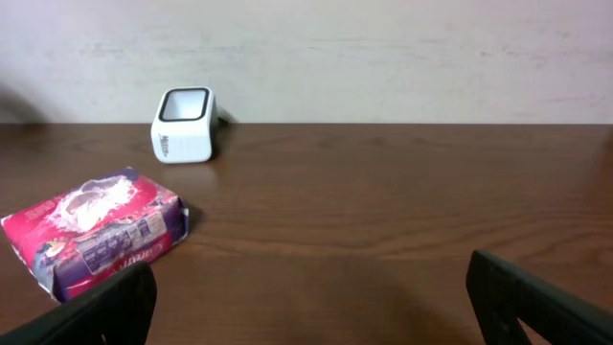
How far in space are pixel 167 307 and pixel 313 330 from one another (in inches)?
5.14

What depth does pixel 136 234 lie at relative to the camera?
285mm

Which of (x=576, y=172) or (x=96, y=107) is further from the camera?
(x=96, y=107)

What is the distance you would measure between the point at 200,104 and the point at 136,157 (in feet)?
0.452

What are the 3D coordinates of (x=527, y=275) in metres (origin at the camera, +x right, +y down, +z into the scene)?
(0.054, 0.025, 0.074)

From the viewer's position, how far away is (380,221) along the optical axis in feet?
1.193

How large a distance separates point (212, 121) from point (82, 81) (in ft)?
1.061

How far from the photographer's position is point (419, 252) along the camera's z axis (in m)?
0.322

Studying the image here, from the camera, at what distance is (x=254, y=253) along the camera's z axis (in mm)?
325

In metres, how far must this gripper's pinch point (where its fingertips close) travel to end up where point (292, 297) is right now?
0.201

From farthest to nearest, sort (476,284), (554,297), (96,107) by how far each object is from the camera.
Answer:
(96,107), (476,284), (554,297)

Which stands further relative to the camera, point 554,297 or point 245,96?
point 245,96

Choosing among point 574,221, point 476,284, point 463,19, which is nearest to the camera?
point 476,284

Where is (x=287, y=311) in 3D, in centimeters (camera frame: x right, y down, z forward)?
(-1.4, 12.1, 26.7)

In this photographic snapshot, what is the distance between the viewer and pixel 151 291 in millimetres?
94

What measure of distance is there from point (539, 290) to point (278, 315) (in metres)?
0.231

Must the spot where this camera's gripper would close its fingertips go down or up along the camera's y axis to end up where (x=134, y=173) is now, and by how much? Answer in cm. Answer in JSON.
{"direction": "up", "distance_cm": 3.2}

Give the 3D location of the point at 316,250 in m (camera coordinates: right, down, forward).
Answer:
(0.013, 0.083, 0.327)

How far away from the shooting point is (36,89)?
2.006 feet

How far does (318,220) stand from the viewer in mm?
367

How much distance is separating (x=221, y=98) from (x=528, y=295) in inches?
23.25

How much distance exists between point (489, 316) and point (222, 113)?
589 mm

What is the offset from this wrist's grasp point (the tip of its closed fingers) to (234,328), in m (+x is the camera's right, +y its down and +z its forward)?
(-0.057, 0.095, 0.161)

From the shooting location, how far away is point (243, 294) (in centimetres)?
28.2

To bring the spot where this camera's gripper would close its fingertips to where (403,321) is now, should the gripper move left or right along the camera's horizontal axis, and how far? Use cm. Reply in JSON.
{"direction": "right", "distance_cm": 8.4}

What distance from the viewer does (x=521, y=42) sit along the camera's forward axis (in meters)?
0.521

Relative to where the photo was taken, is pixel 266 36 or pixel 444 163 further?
pixel 266 36
